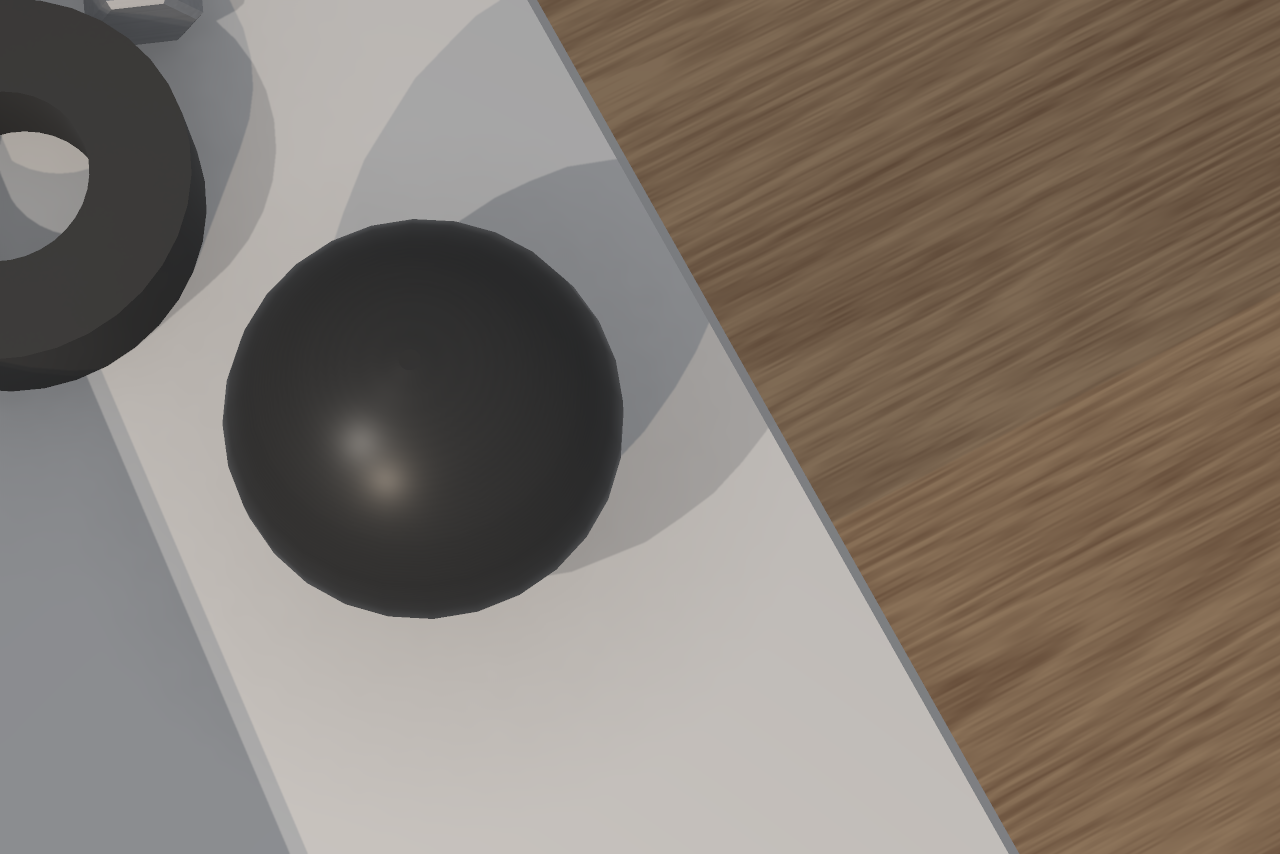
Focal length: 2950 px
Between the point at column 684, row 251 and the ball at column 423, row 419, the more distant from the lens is the point at column 684, row 251.
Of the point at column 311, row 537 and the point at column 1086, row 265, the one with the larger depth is the point at column 1086, row 265.
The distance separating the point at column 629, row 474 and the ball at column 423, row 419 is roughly 73 millimeters.
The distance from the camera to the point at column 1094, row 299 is 1501 millimeters.
